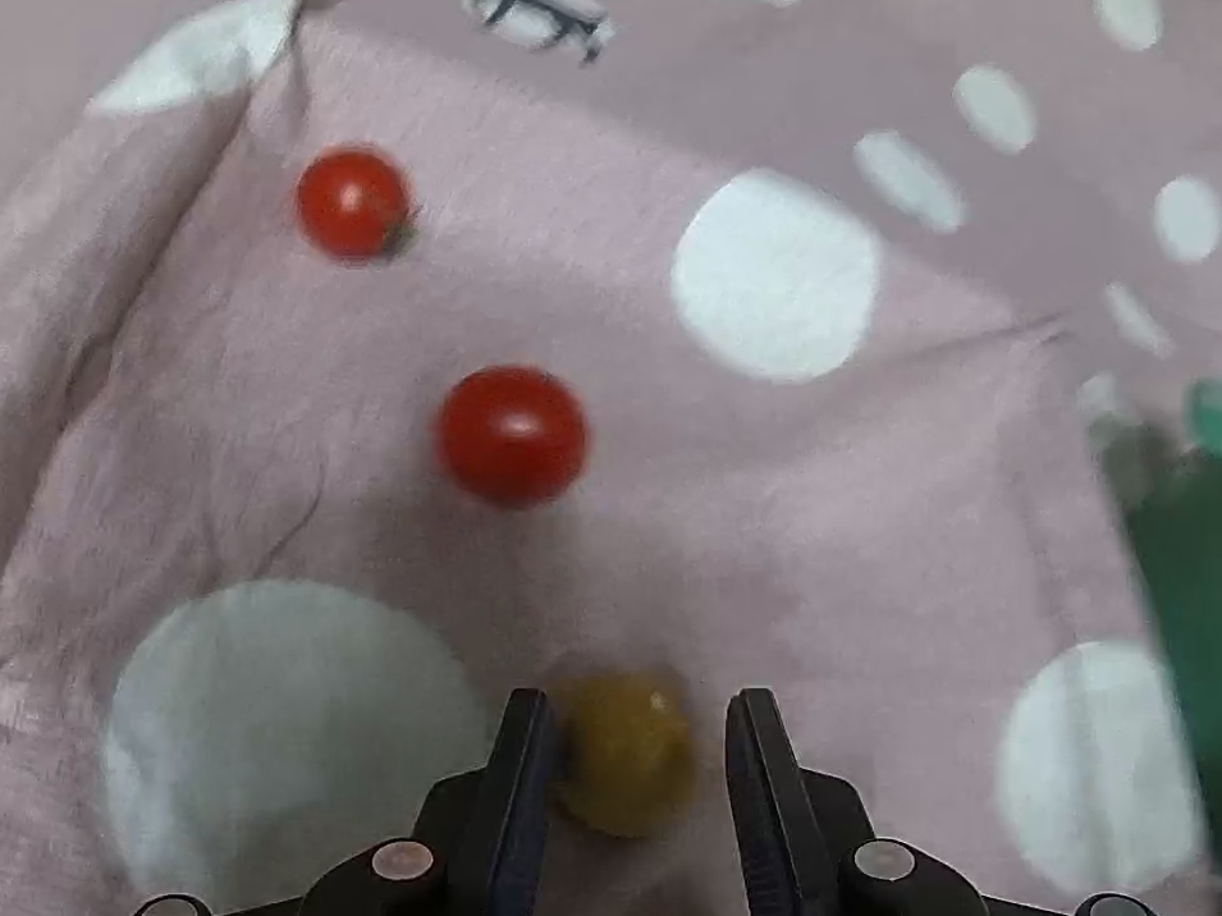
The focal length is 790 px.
[request] in the photo, does the tomato at (x=509, y=427) have to go down or up to get to the spotted cloth at (x=55, y=566)?
[reply] down
[request] Is the spotted cloth at (x=55, y=566) on the right-hand or left-hand side of the yellow fruit at (x=631, y=751) in this picture?
[reply] left
[request] Which way, left or right, should the spotted cloth at (x=55, y=566) be dragged across the image to reach the tomato at (x=509, y=427)?
[reply] right
[request] The spotted cloth at (x=55, y=566) won't move. To reach it, does the yellow fruit at (x=631, y=751) go up or down in the image?
[reply] up
[request] Is the width of the tomato at (x=509, y=427) over 1.4 centimetres?
[reply] yes
